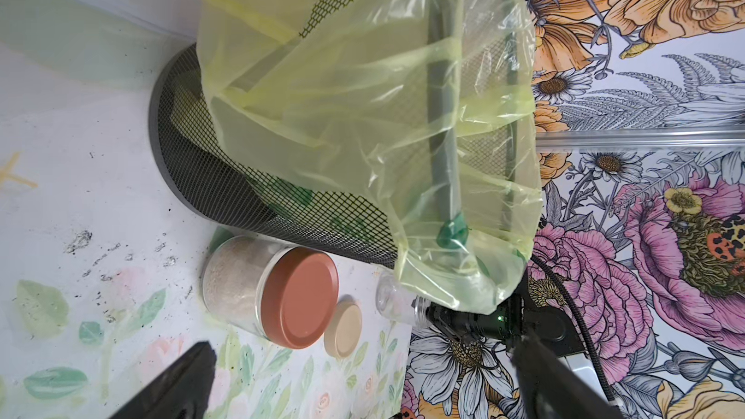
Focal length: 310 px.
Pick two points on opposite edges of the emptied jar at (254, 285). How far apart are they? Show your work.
Physical size ~ 12.9 cm
Endpoints: (204, 271), (334, 308)
Size in the image = sqrt((334 - 204)**2 + (308 - 271)**2) = 135 px
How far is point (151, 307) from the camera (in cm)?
27.2
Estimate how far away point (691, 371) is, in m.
0.605
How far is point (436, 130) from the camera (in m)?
0.116
